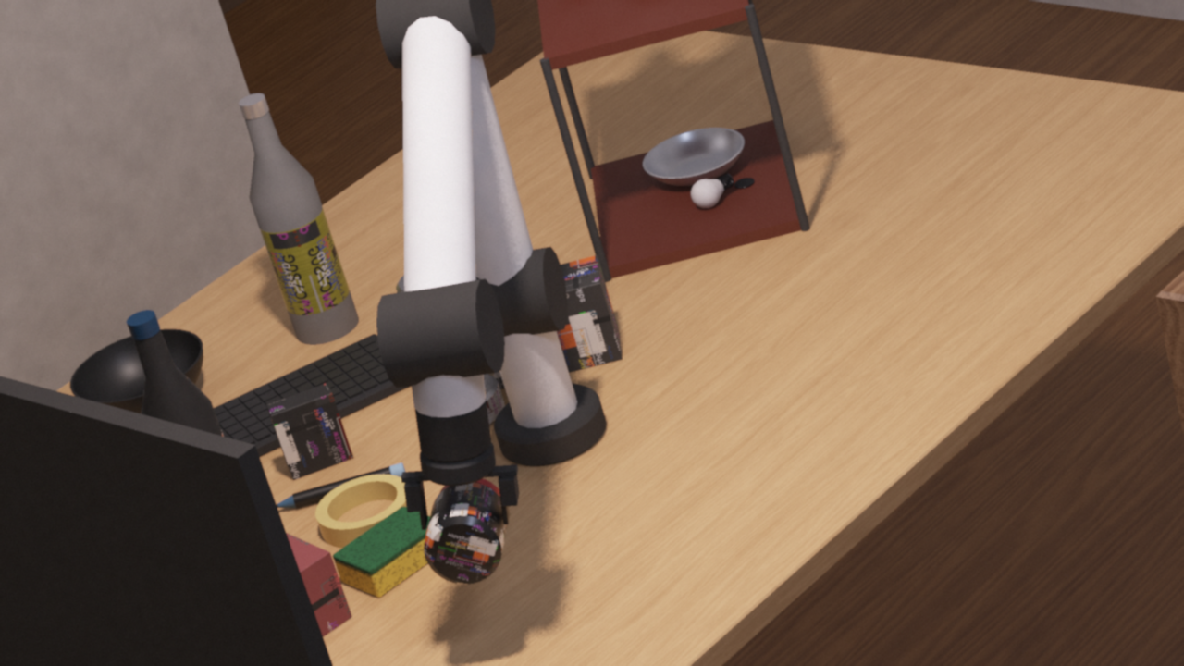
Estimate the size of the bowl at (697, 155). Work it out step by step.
Real size ≈ 12.0 cm
Edges: (648, 171), (744, 141)
Size in the image = √((744 - 648)² + (171 - 141)²) = 101 px
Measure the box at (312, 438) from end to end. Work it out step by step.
Real size ≈ 8.9 cm
Edges: (297, 394), (323, 468)
Size in the image = √((323 - 297)² + (468 - 394)²) = 78 px
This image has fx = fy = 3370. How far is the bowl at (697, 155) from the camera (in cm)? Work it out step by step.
Distance = focal length · real size / size in the image = 3370 · 12.0 / 101 = 400.4 cm
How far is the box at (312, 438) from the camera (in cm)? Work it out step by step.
Distance = focal length · real size / size in the image = 3370 · 8.9 / 78 = 384.5 cm
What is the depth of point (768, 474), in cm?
339.6
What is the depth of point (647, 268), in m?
3.85
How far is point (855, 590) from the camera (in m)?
4.85
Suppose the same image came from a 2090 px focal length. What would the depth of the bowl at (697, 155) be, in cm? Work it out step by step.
Distance = focal length · real size / size in the image = 2090 · 12.0 / 101 = 248.3 cm
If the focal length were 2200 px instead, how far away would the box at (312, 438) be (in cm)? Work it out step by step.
Distance = focal length · real size / size in the image = 2200 · 8.9 / 78 = 251.0 cm
